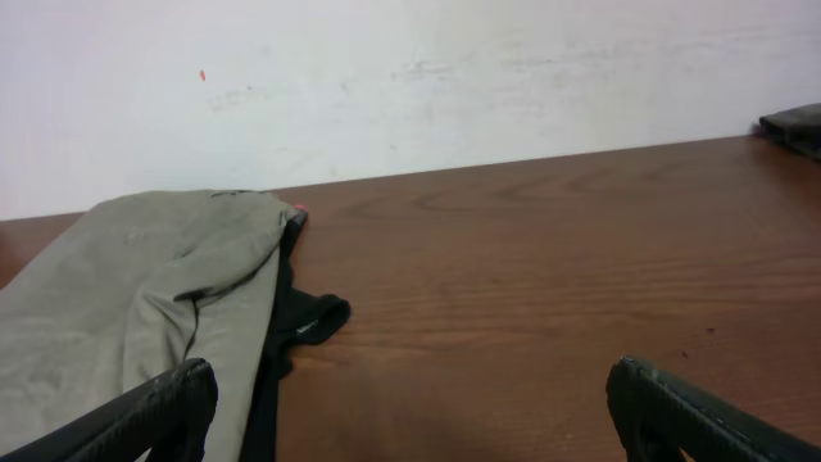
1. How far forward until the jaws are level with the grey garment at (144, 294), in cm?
17.9
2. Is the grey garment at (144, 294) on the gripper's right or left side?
left
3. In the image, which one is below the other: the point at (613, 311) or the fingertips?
the fingertips
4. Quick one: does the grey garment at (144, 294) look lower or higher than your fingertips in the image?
higher
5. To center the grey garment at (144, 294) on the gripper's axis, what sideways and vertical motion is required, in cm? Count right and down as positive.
-19.6, 10.2
